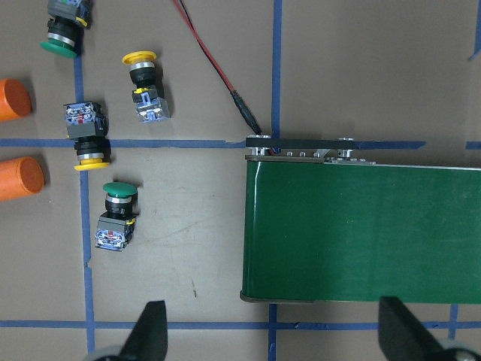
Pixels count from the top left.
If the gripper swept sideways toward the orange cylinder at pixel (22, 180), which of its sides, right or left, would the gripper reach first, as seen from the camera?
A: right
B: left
A
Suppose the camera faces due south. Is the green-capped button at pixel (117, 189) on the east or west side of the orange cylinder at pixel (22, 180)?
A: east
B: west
B
